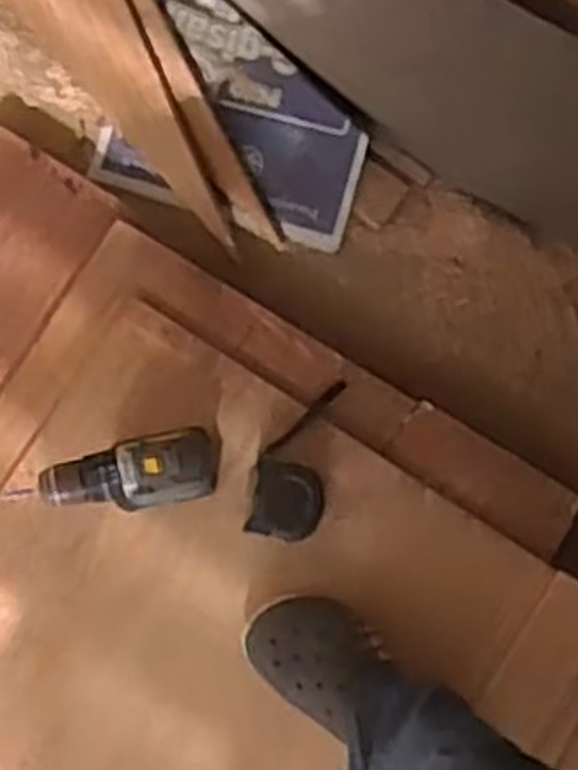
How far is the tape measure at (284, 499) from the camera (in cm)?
120.5
